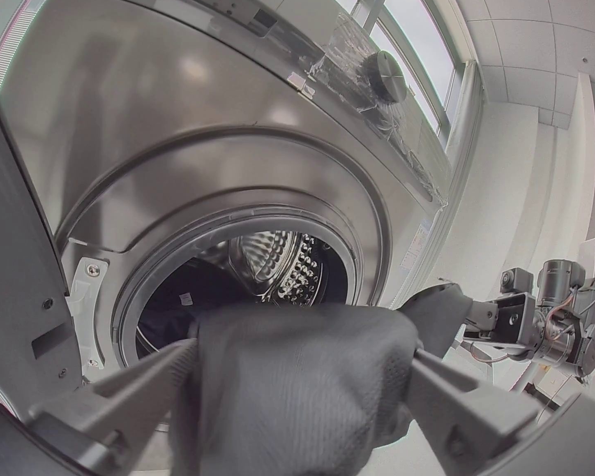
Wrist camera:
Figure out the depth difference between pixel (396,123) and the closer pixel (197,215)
61 millimeters
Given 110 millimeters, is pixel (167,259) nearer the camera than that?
no
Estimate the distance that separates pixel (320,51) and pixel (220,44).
80 millimeters
